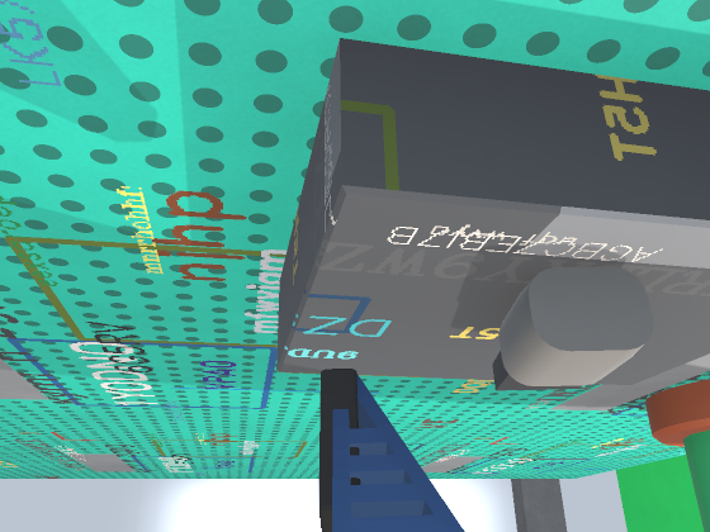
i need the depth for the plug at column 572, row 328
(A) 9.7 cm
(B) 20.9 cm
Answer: A
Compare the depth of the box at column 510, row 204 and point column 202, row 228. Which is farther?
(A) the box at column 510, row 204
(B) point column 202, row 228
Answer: B
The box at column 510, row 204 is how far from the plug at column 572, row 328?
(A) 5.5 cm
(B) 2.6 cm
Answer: B
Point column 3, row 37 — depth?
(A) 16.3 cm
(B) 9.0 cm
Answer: B
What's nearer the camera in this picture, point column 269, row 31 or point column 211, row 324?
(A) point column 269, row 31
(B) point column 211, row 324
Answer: A
